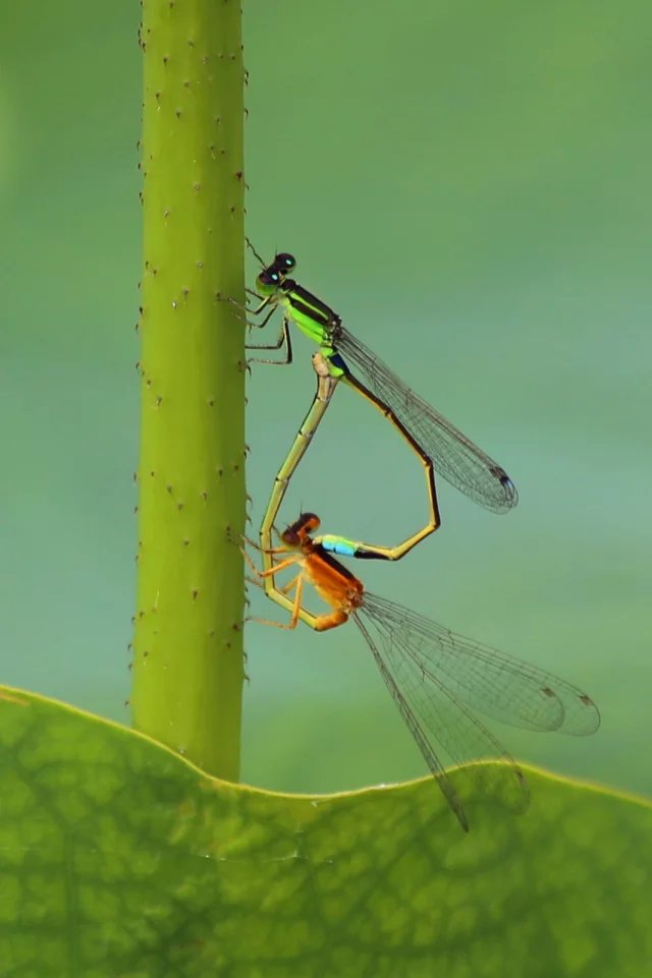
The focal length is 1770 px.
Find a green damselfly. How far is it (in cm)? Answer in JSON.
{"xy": [380, 385], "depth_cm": 11.1}
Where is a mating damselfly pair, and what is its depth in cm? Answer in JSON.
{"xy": [388, 627], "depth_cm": 11.2}
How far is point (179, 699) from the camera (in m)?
0.077
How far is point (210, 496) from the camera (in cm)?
7.6
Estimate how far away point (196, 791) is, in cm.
7.7
